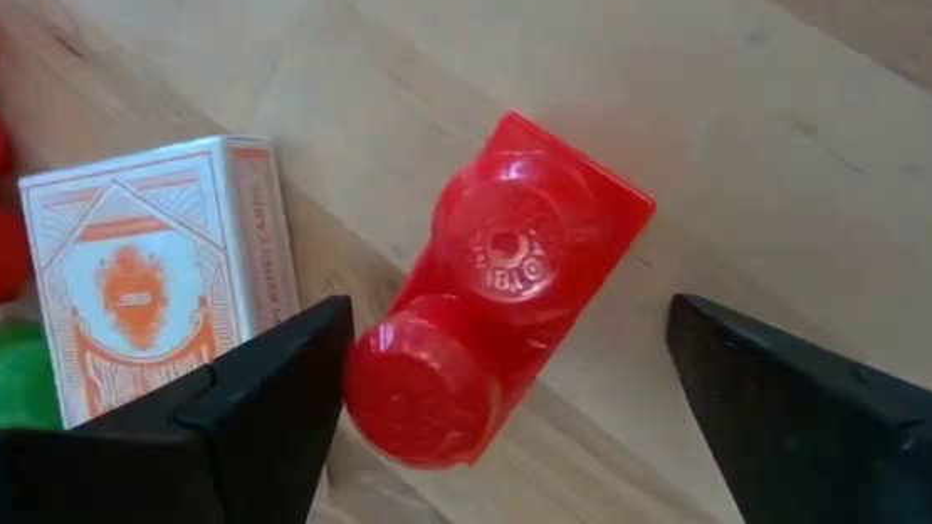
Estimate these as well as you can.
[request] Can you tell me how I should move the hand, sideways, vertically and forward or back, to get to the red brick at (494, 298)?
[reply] Approximately 0.006m left, 0.014m up and 0.017m back.
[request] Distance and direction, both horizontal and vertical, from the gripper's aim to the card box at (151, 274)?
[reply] 0.086m left and 0.001m up should do it.
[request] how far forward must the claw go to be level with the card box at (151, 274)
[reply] Looks like 0.020m.
